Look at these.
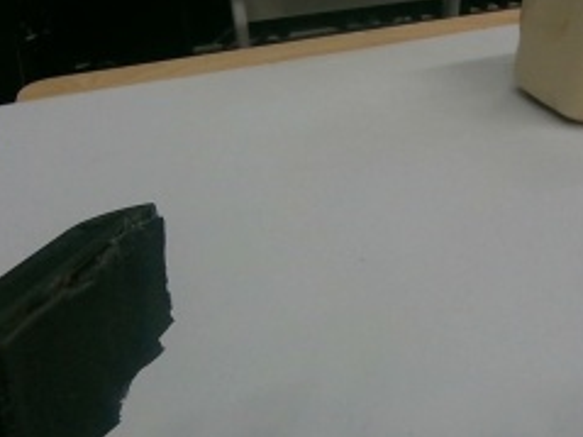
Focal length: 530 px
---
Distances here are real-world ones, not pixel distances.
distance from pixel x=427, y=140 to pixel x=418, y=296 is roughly one hundred thirty-two millimetres
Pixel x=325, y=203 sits two hundred seventy-six millimetres from the camera.
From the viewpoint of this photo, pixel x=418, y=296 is two hundred eighteen millimetres away.
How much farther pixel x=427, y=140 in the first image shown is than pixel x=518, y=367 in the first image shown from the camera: one hundred thirty-two millimetres.
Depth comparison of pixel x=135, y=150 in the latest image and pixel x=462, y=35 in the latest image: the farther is pixel x=462, y=35 in the latest image.
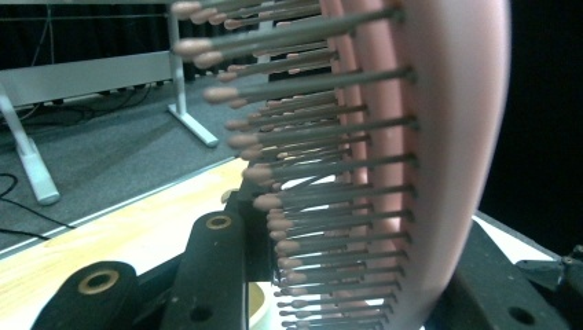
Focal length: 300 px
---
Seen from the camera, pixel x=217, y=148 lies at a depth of one thousand six hundred fourteen millimetres.
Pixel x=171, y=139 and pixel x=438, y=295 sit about one thousand seven hundred two millimetres from each other.
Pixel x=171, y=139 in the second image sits one thousand six hundred fifteen millimetres from the camera.
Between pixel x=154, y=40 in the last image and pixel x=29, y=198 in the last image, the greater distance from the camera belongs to pixel x=154, y=40 in the last image.
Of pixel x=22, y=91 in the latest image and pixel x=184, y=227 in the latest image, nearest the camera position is pixel x=184, y=227 in the latest image.
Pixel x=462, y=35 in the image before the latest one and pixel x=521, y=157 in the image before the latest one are two hundred thirteen millimetres apart.
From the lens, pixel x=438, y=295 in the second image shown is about sixty-seven millimetres away.
